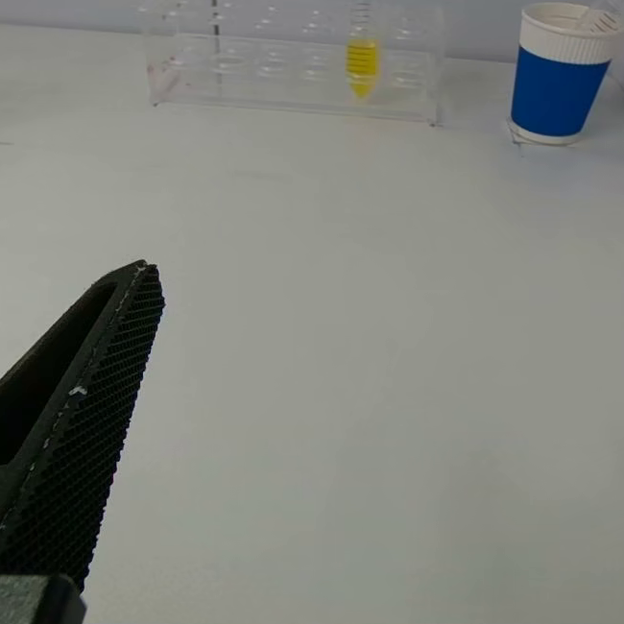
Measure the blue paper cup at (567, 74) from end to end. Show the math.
True size ≈ 11.1 cm
Edges: (559, 144), (576, 4)
Apparent size = sqrt((576 - 559)^2 + (144 - 4)^2) = 141 px
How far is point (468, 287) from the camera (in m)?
0.348
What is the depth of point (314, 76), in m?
0.530
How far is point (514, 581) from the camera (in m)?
0.218
